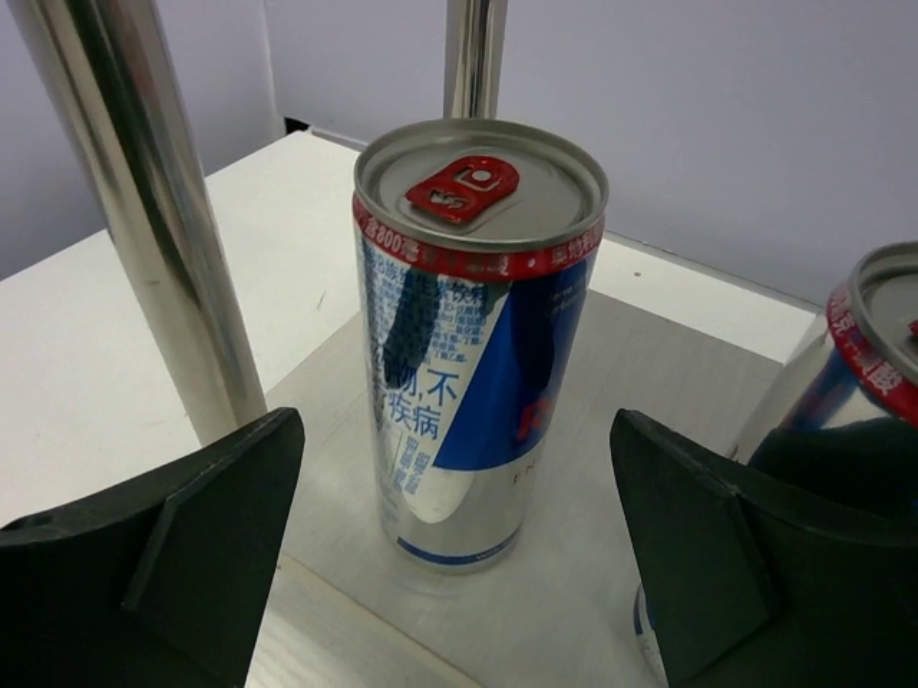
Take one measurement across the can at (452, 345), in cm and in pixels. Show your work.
Actual size ≈ 4.5 cm
Opposite edges: (366, 345), (571, 345)
Size in pixels = 571 - 366 = 205 px
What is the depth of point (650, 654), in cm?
16.8
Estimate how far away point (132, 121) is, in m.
0.110
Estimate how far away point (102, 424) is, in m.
0.299
